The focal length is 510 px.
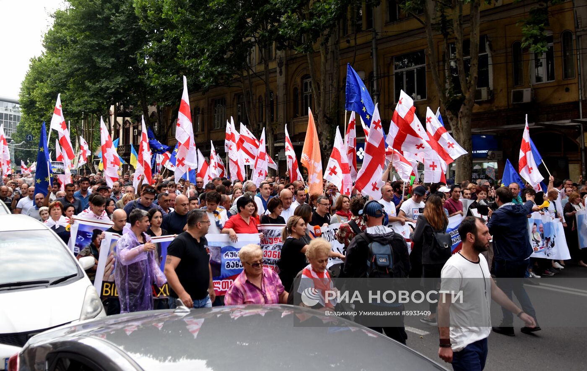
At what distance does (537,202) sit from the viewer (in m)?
10.8

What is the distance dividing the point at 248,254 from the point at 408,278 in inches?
69.8

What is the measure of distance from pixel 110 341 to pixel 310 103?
28.3 meters

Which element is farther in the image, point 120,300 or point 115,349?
point 120,300

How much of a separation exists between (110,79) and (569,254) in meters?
30.1

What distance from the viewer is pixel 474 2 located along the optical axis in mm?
16188

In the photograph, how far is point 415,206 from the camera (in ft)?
30.3

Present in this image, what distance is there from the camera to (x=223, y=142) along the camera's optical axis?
3728 centimetres

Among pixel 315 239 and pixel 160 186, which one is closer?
pixel 315 239

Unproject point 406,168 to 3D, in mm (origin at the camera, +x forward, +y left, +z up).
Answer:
(10984, -2443, 367)

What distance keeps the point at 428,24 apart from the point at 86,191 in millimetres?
13236

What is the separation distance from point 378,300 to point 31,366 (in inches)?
112

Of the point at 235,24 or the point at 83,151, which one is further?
the point at 83,151

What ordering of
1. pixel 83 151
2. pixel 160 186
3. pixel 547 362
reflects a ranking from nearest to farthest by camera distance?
pixel 547 362, pixel 160 186, pixel 83 151

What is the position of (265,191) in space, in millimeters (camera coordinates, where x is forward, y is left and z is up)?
(10617, 583, -118)

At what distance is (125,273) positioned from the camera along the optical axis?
18.6ft

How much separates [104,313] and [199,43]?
73.4 feet

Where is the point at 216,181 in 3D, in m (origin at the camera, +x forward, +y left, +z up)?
(14.30, 2.15, 0.10)

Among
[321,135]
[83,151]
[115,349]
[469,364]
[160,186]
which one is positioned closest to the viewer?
[115,349]

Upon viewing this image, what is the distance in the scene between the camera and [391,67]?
25.5 metres

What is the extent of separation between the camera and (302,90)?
3073 cm

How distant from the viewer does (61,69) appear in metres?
34.4

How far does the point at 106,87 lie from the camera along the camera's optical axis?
33.3 metres
